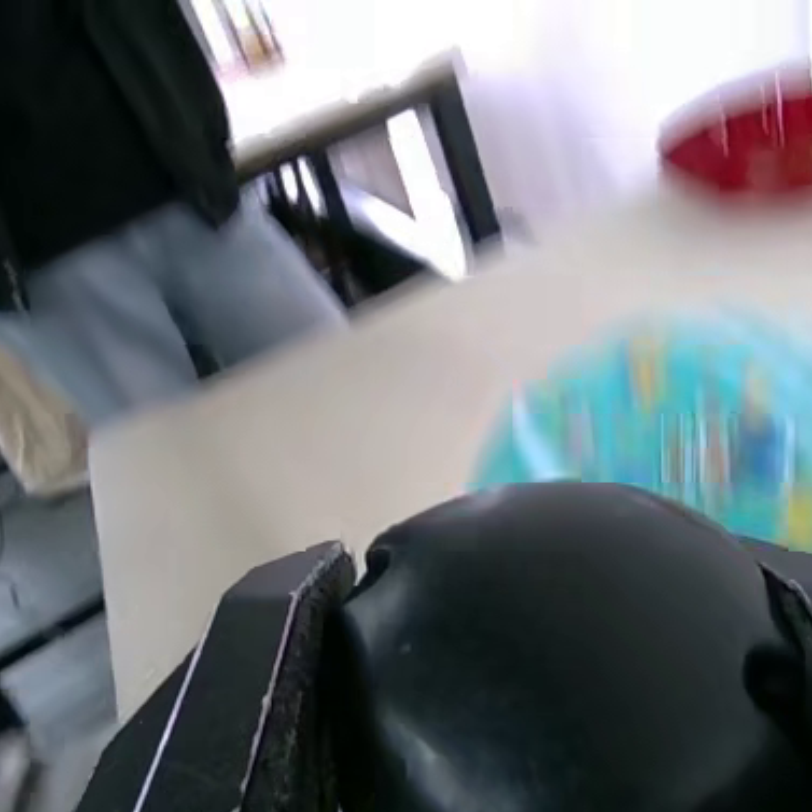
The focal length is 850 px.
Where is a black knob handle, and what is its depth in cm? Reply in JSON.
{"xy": [565, 651], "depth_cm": 6.9}
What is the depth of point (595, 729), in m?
0.065
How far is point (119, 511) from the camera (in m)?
0.671
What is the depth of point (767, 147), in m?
0.790
